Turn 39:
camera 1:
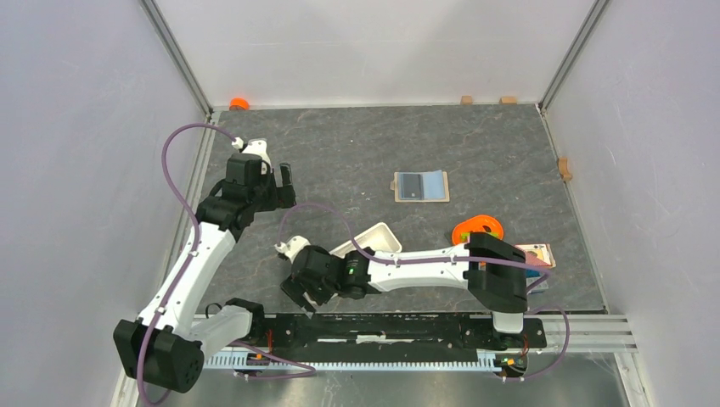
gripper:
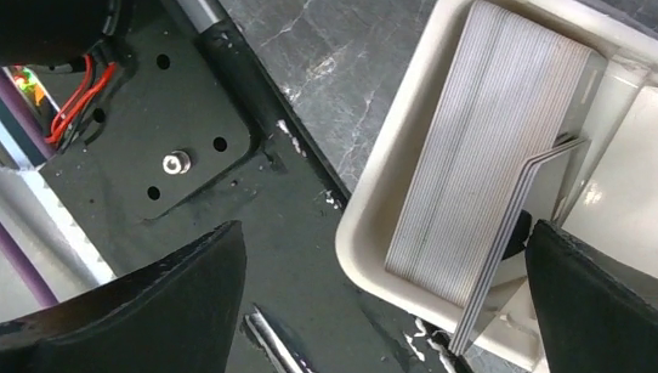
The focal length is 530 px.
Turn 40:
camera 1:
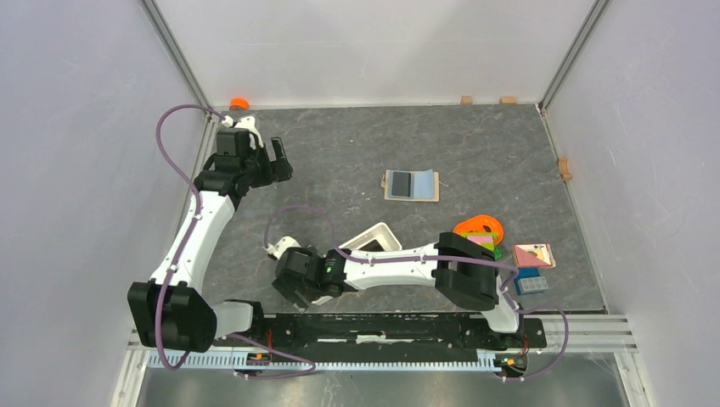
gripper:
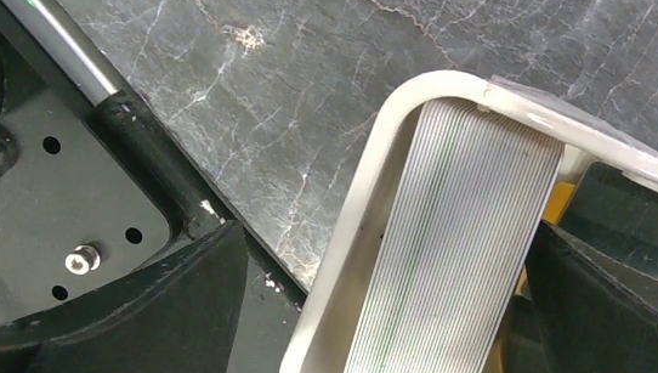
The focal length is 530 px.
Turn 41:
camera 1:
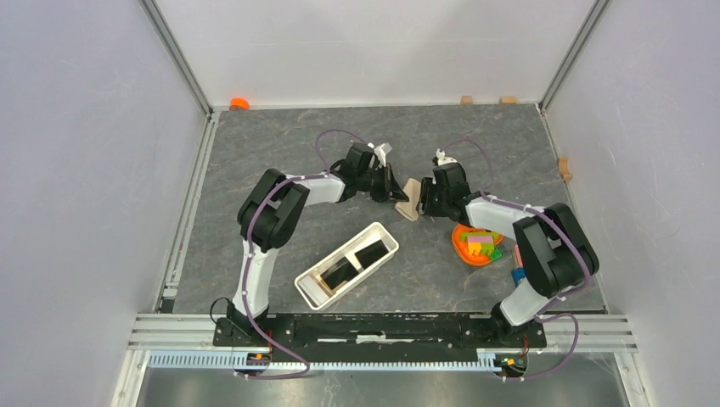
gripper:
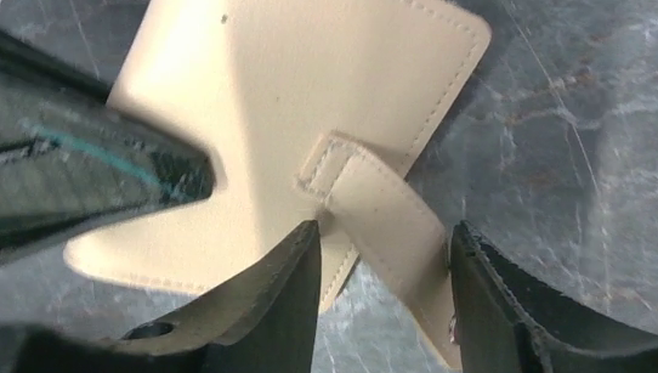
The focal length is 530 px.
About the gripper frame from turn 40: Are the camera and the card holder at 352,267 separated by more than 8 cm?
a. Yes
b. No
a. Yes
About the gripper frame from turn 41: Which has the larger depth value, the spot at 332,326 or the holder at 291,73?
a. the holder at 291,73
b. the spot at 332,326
b. the spot at 332,326
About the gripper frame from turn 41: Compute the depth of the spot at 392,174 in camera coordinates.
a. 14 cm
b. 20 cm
a. 14 cm
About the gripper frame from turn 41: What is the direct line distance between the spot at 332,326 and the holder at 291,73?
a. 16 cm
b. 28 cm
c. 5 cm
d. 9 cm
d. 9 cm
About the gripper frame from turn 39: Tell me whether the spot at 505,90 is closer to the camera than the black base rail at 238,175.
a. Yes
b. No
a. Yes
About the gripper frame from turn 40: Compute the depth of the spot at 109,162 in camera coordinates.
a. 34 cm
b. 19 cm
b. 19 cm
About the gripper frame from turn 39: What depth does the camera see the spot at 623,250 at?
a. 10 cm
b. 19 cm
b. 19 cm
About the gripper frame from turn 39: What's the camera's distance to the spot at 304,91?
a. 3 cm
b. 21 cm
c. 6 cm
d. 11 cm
b. 21 cm
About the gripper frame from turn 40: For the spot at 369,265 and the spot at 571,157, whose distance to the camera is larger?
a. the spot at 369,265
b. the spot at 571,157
b. the spot at 571,157
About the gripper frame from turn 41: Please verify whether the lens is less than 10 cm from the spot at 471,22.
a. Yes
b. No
b. No
